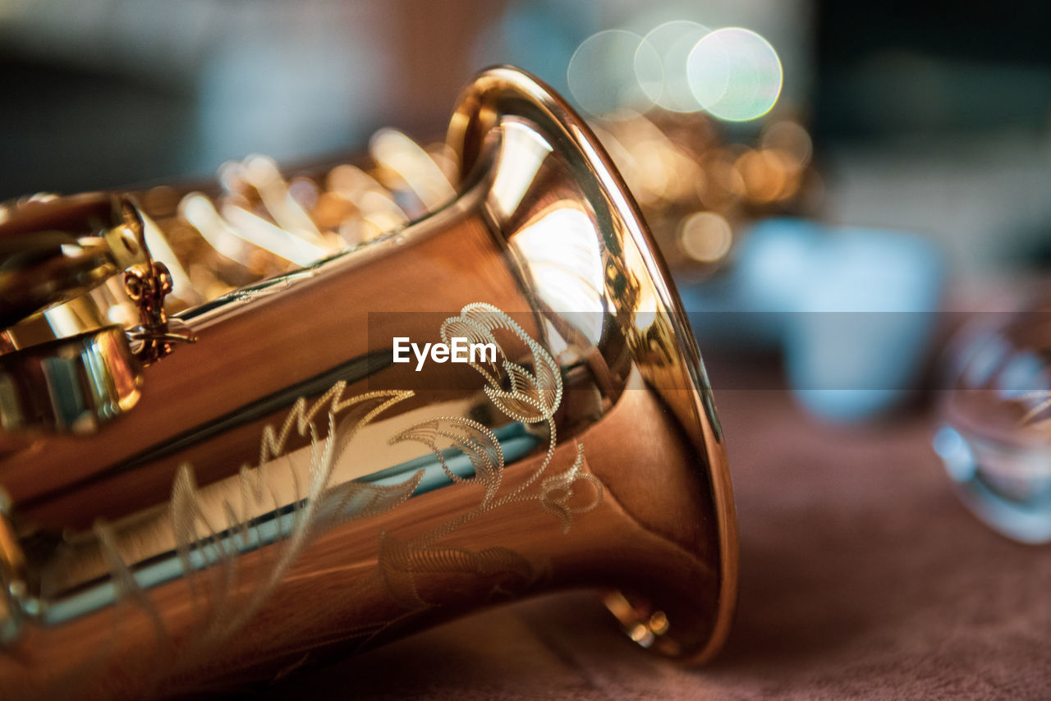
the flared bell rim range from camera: 230 mm
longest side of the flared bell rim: 120 mm
